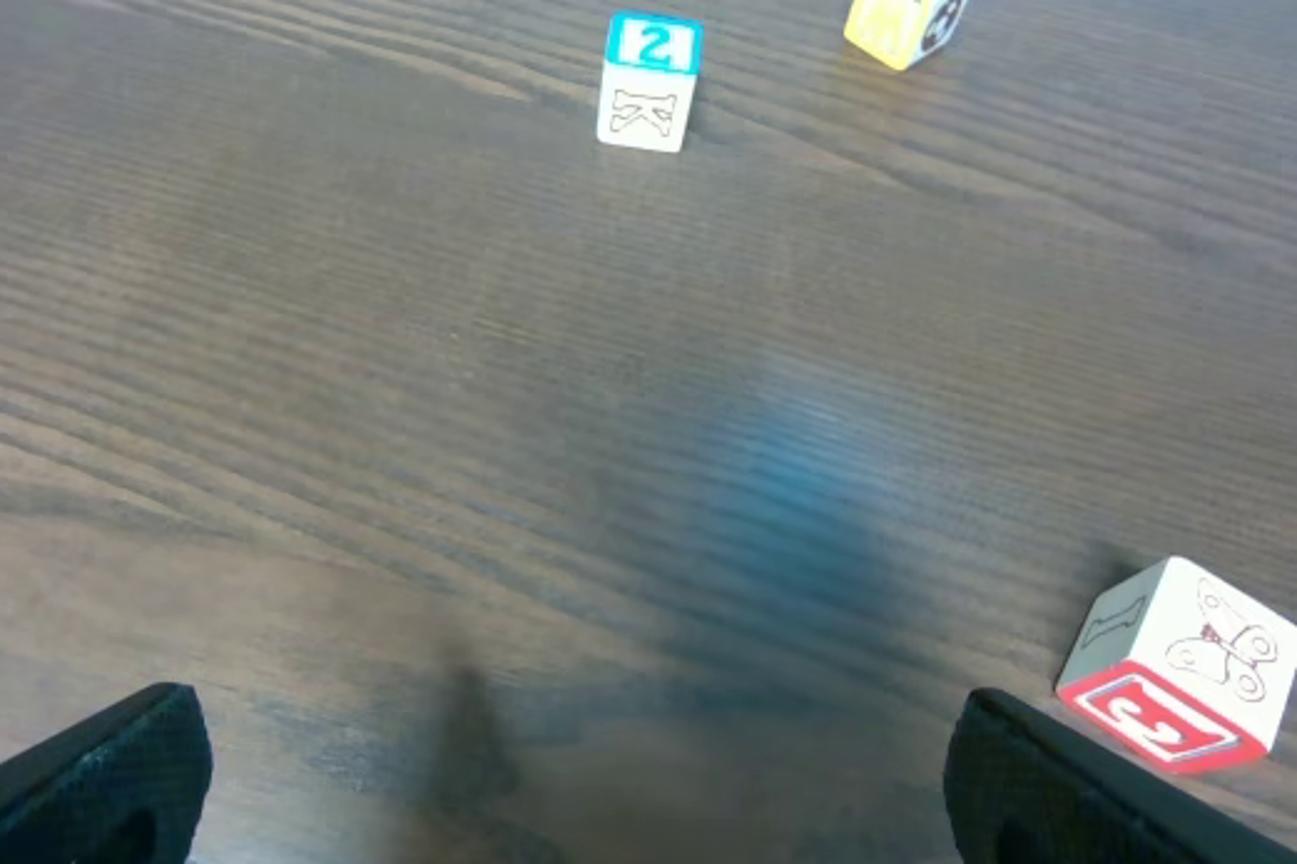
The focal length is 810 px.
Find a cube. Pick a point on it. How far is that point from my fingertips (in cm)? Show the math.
Where the fingertips would meet: at (564, 730), depth ≈ 9.5 cm
Cube: at (889, 36), depth ≈ 30.3 cm
Ahead = object depth - fingertip depth = 30.3 - 9.5 = 20.8 cm
Right of the fingertips ≈ 12.1 cm
Down from the fingertips ≈ -18.8 cm
Distance = √(ahead² + right² + down²) = √(20.8² + 12.1² + (-18.8)²) = 30.5 cm
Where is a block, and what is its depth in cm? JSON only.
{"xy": [1176, 678], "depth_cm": 16.2}
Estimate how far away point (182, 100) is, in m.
0.276
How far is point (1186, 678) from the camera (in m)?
0.162
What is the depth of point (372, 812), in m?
0.169
